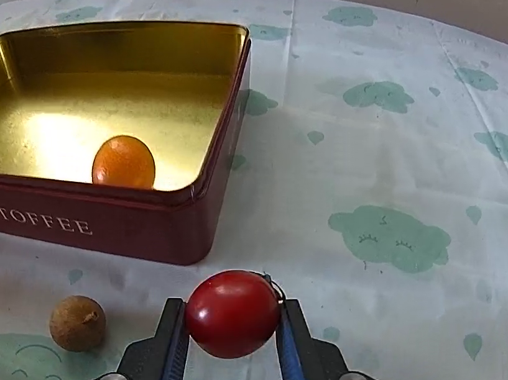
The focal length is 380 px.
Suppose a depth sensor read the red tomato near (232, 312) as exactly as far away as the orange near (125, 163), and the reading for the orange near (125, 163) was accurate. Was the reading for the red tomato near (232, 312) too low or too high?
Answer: too high
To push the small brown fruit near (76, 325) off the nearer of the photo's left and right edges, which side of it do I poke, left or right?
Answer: right
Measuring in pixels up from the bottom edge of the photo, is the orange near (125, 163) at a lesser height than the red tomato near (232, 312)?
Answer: no
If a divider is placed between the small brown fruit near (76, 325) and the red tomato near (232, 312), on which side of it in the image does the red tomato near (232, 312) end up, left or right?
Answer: right
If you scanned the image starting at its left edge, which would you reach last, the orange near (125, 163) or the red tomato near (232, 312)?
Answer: the red tomato
